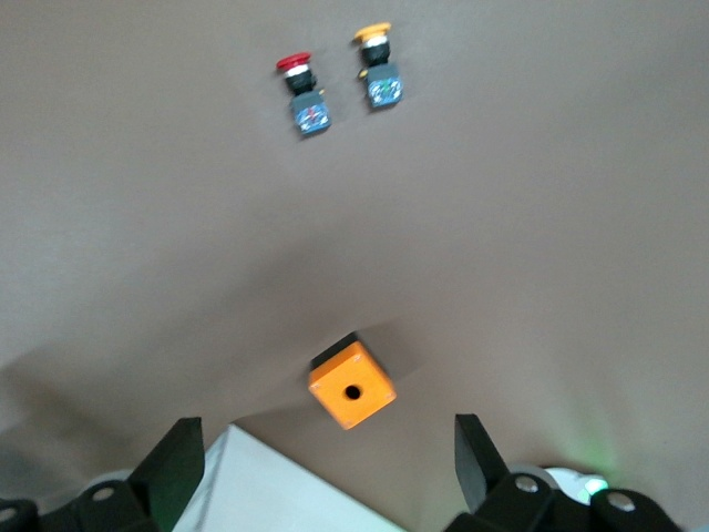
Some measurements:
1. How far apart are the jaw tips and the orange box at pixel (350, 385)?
361 mm.
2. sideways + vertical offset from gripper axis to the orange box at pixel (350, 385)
Right 6 mm; down 121 mm.
